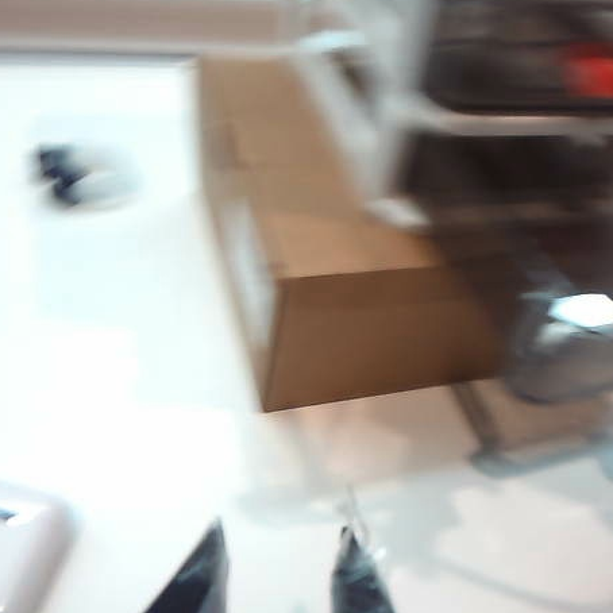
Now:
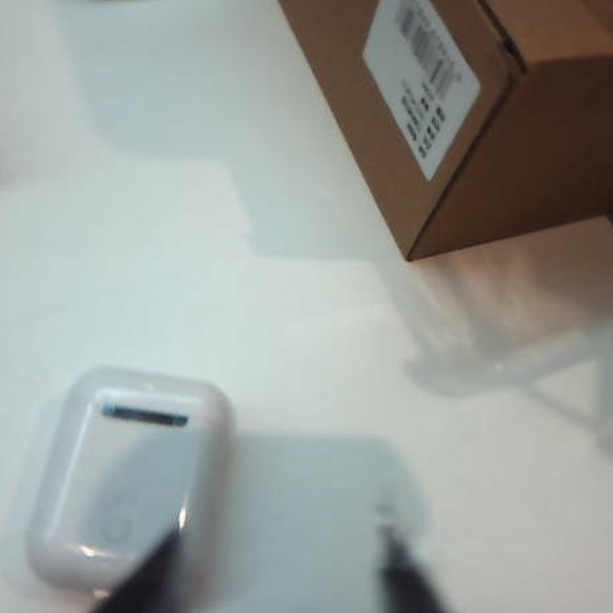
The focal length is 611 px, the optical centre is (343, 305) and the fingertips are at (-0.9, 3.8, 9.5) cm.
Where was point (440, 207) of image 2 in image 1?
[273, 371]
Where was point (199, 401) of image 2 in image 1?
[44, 507]
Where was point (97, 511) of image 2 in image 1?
out of view
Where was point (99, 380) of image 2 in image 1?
out of view
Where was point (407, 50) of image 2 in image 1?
[250, 259]
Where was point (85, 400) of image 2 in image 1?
out of view
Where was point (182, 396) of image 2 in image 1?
[31, 502]
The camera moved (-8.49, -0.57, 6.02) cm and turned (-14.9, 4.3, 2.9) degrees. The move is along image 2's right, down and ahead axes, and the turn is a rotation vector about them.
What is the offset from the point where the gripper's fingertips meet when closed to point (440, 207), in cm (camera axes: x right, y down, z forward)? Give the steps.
Same point in image 1: (273, 371)
Lens distortion: small
Corrected for the turn = (273, 371) rotated by (14.9, -4.3, -2.9) degrees = (225, 216)
Disparity in x = 225 − 440 = -215 px
Pixels from centre = 225 − 343 = -118 px
Depth = (focal length × move right − pixels from centre × move ahead) ÷ disparity = (611 × (-8.49) − (-118) × 6.02) ÷ (-215) = (-5187.39 − (-710.36)) ÷ (-215) = -4477.03 ÷ (-215) = 20.8 cm
Right of the camera = (x − centre x) × depth ÷ focal length = (440 − 343) × 20.8 ÷ 611 = 3.3 cm
Down from the camera = (y − centre y) × depth ÷ focal length = (207 − 305) × 20.8 ÷ 611 = -3.3 cm
From the fingertips = (right, down, depth) − fingertips = (3.3, -3.3, 20.8) − (-0.9, 3.8, 9.5) = (4.2, -7.1, 11.3) cm
Would the fingertips close on that exact spot? no
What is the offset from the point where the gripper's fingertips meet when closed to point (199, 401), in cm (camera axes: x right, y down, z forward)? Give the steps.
Same point in image 1: (44, 507)
Lens distortion: small
Corrected for the turn = (44, 507) rotated by (14.9, -4.3, -2.9) degrees = (9, 361)
Disparity in x = 9 − 199 = -190 px
Pixels from centre = 9 − 343 = -334 px
Depth = (focal length × move right − pixels from centre × move ahead) ÷ disparity = (611 × (-8.49) − (-334) × 6.02) ÷ (-190) = (-5187.39 − (-2010.68)) ÷ (-190) = -3176.71 ÷ (-190) = 16.7 cm
Right of the camera = (x − centre x) × depth ÷ focal length = (199 − 343) × 16.7 ÷ 611 = -3.9 cm
Down from the camera = (y − centre y) × depth ÷ focal length = (401 − 305) × 16.7 ÷ 611 = 2.6 cm
From the fingertips = (right, down, depth) − fingertips = (-3.9, 2.6, 16.7) − (-0.9, 3.8, 9.5) = (-3.0, -1.2, 7.2) cm
Would the fingertips close on that exact spot? no
